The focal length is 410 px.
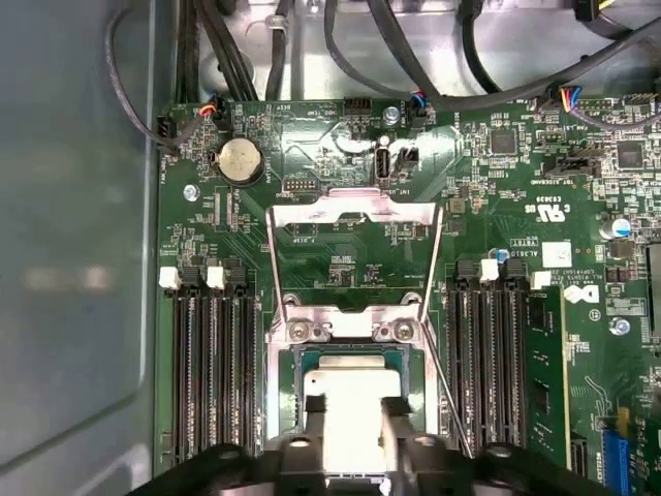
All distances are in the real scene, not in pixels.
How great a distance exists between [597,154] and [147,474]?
9.97 inches

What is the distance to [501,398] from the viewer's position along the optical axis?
17.9cm

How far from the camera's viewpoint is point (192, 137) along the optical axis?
19.5 cm

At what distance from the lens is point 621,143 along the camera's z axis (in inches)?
7.41

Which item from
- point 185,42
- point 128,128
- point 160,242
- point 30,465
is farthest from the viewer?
point 185,42

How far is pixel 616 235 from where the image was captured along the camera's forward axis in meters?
0.178

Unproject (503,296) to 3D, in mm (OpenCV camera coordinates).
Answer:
(76, 19, 179)

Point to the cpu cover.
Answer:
(351, 209)

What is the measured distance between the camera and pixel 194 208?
0.632ft

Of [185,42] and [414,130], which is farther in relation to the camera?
[185,42]

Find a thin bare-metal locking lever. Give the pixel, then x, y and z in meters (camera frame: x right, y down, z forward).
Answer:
[440,372], at (0.049, 0.053, 0.180)

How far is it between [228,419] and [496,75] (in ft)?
0.694

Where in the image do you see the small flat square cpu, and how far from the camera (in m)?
(354, 389), 0.175 m

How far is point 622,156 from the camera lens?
7.38 inches

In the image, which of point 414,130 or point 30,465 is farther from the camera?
point 414,130

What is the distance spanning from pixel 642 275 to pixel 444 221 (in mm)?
93

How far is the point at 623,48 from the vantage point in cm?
17.3

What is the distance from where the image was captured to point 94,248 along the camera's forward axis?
14.8 centimetres

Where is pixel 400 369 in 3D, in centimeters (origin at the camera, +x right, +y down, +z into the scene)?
(3.1, 5.1, 17.9)

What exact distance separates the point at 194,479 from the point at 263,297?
0.102 metres
